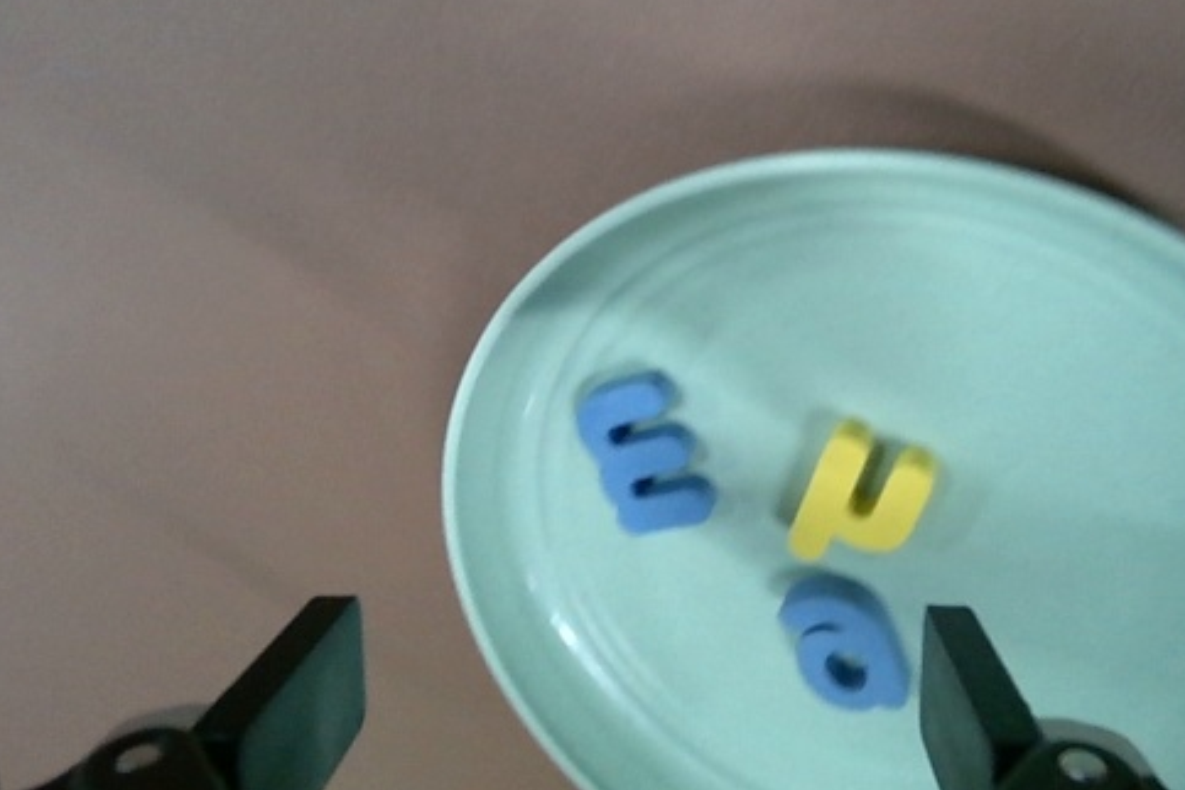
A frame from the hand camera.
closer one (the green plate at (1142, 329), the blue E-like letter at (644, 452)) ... green plate
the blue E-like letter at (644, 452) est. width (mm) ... 24
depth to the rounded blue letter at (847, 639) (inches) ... 8
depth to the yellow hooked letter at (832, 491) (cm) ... 20
